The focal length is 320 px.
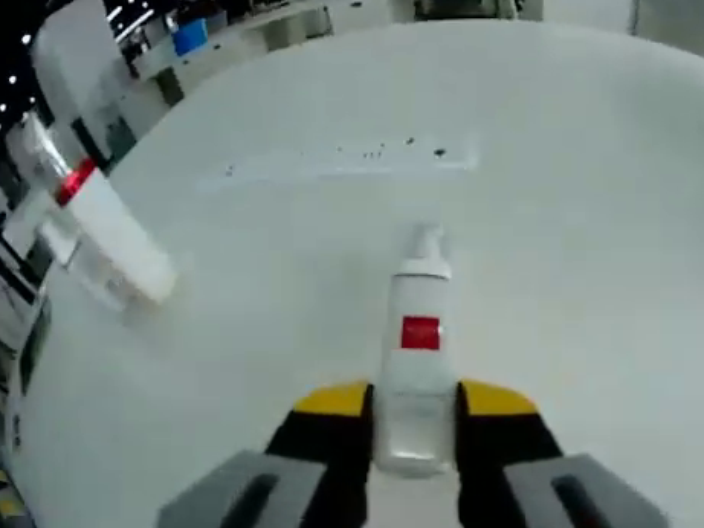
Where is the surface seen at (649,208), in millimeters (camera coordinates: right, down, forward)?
(237, -42, 172)

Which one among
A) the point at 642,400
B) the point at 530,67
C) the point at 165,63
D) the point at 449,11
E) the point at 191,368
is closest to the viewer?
the point at 642,400

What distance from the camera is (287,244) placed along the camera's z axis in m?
0.258

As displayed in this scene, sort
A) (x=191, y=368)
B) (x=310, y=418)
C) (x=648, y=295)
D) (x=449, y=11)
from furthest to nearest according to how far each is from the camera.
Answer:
(x=449, y=11)
(x=191, y=368)
(x=648, y=295)
(x=310, y=418)

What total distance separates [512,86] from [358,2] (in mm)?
1892

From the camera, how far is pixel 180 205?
0.359 m

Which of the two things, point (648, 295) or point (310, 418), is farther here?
point (648, 295)

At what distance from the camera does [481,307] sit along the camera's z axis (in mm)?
179

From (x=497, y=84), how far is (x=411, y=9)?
7.706 ft

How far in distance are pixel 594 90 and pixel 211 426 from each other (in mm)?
544

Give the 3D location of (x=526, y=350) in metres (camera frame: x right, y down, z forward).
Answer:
(0.095, 0.050, 0.155)

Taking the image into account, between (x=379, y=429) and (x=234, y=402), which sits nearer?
(x=379, y=429)

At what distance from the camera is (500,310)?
6.86 inches

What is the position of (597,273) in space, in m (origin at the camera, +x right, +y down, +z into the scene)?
(0.157, 0.009, 0.162)

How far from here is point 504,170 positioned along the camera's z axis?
0.240m

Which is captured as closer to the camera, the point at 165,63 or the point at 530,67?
the point at 530,67

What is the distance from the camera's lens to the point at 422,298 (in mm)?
131

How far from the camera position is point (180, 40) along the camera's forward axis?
2.057 metres

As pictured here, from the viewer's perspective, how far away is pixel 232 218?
0.996ft

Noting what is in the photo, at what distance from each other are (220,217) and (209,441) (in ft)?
0.710

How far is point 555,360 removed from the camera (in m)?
0.145

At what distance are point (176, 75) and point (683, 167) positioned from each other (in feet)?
10.928

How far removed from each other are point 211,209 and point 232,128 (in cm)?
20.2
